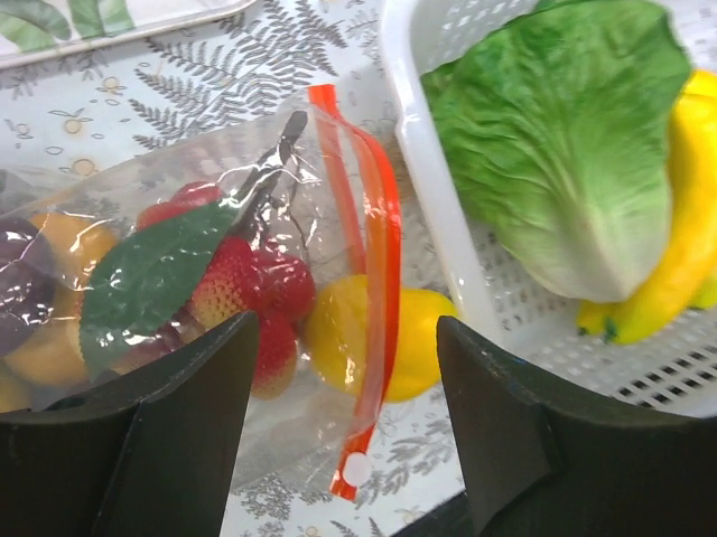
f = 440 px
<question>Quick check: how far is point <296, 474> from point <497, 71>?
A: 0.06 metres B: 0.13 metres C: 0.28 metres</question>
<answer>C</answer>
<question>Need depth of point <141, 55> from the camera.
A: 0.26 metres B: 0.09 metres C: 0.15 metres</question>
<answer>A</answer>
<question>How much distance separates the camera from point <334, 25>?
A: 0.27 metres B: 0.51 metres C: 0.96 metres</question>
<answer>A</answer>
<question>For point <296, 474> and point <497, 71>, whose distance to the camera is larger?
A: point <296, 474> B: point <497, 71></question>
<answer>A</answer>
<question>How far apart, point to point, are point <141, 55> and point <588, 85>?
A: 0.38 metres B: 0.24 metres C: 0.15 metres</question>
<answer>B</answer>
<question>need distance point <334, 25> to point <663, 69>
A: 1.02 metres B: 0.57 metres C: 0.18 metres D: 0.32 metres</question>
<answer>C</answer>
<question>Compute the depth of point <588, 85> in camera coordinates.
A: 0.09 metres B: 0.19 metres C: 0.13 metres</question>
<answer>B</answer>
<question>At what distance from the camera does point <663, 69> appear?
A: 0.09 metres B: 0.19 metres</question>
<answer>B</answer>
